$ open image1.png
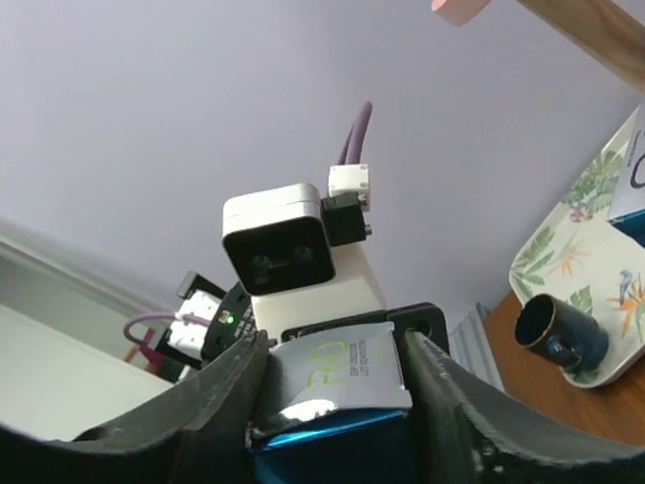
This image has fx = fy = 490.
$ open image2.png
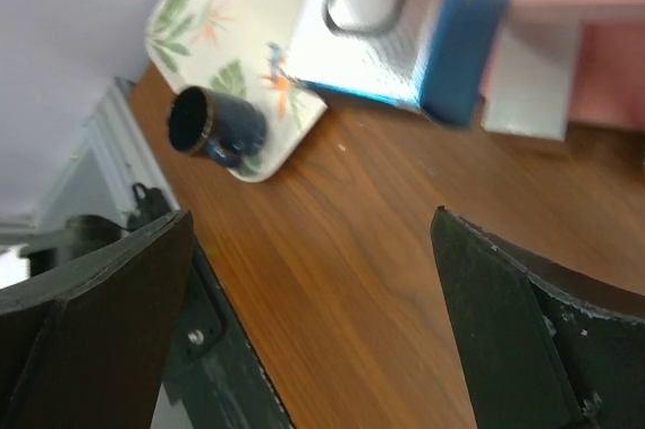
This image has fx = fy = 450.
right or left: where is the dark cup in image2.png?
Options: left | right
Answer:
left
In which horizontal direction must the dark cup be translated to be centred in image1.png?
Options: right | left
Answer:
left
